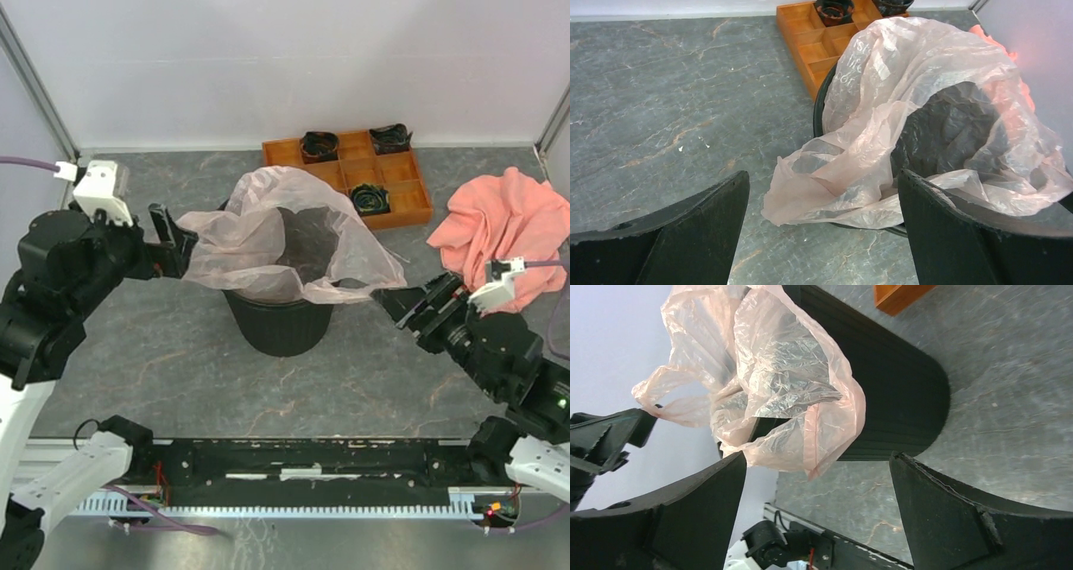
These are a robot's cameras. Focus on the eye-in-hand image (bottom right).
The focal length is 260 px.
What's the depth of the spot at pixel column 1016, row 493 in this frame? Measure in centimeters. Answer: 28.0 cm
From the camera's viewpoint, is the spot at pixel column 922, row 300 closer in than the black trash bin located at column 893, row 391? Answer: No
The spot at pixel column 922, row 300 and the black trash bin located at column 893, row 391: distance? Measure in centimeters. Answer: 23.0 cm
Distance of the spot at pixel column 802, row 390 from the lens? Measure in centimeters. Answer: 15.8 cm
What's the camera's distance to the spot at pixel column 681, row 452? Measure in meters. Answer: 0.752 m
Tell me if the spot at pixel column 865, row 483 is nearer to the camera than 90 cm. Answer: Yes
